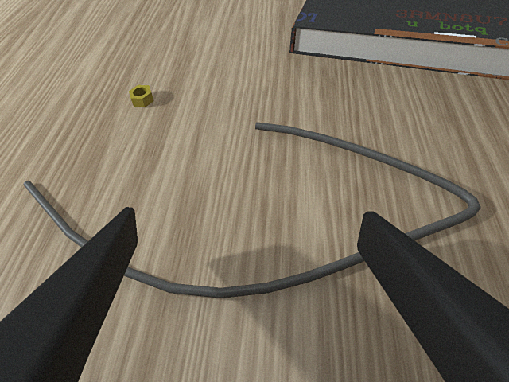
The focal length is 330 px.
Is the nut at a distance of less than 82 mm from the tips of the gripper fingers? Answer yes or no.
No
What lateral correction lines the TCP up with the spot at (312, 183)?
33 mm to the right
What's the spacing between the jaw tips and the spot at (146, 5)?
243 mm
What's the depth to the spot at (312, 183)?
153 mm
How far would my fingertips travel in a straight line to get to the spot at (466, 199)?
93 mm
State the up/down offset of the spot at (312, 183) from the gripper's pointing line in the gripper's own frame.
4 mm up
